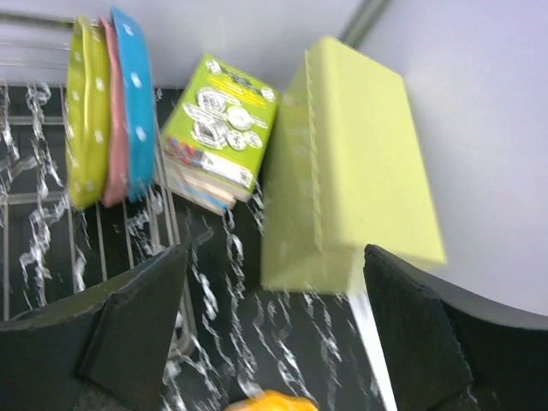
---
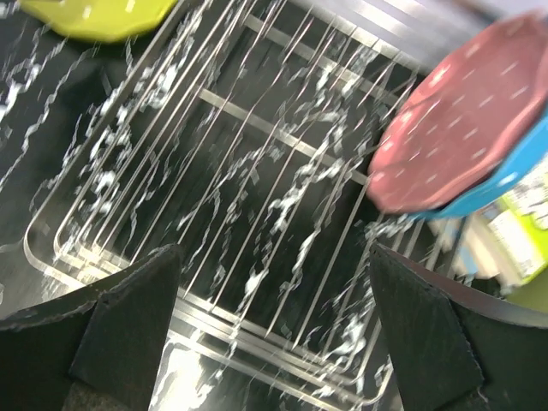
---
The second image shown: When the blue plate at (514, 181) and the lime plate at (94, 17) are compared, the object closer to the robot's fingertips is the blue plate.
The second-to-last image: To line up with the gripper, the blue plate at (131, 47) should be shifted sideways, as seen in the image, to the right.
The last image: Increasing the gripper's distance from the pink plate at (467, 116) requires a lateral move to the left.
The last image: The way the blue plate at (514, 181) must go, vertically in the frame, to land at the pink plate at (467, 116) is up.
